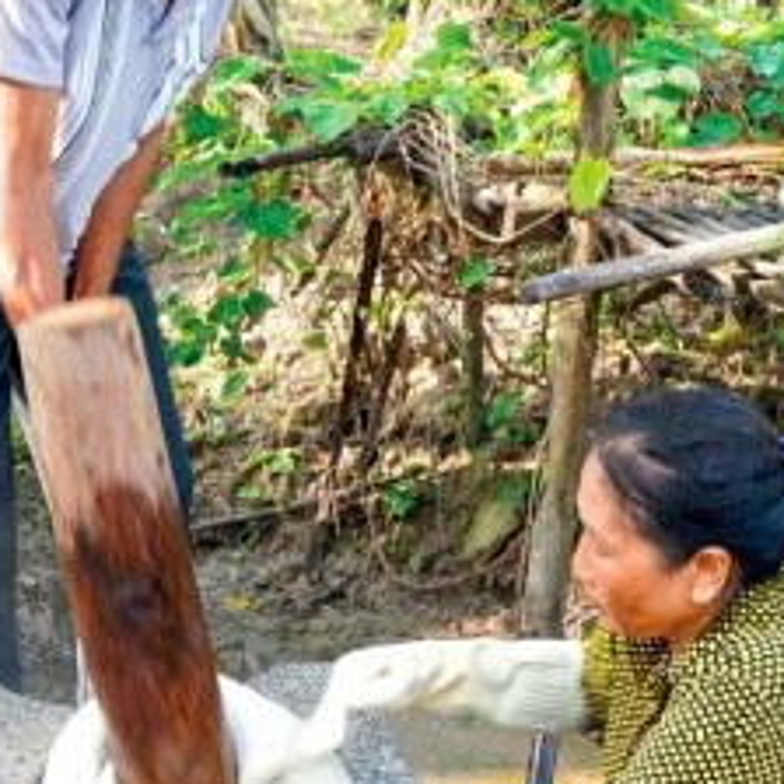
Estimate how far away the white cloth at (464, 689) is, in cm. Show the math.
Opposite edges: (304, 723), (585, 698)
Physical size ~ 36.9 cm
Size in pixels = sqrt((585 - 304)**2 + (723 - 698)**2) = 282 px
Focal length ~ 1930 px
Distance from the camera = focal length * physical size / size in pixels = 1930 * 36.9 / 282 = 252.5 cm
